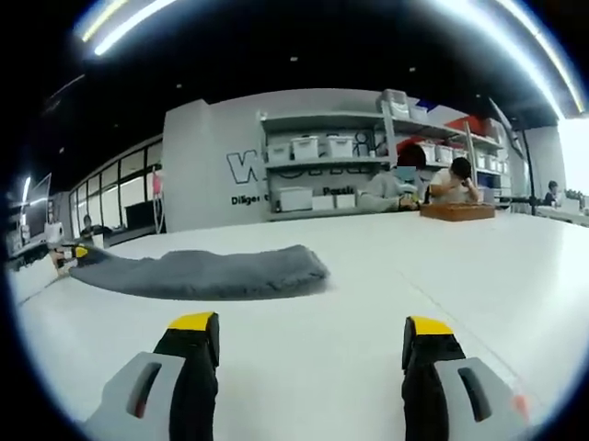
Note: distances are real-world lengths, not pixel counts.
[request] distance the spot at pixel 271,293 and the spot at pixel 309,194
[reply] 2.143 metres.
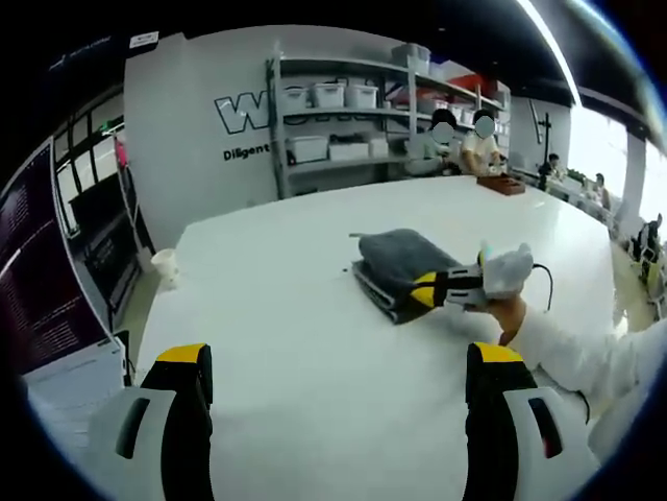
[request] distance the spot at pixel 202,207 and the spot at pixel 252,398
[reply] 2.596 metres.
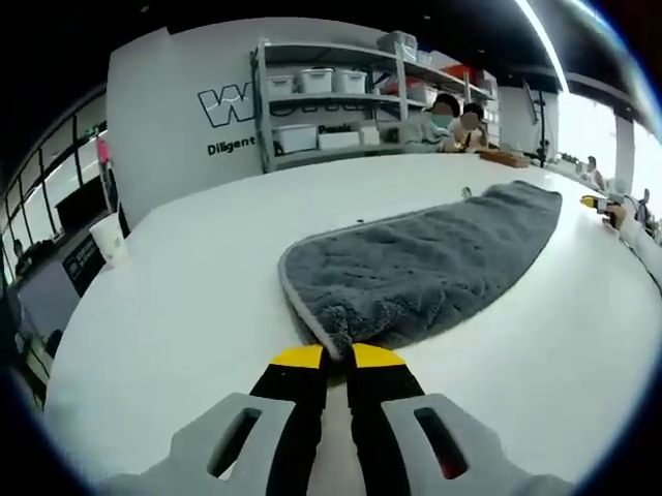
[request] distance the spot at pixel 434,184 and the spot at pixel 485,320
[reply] 0.420 metres.
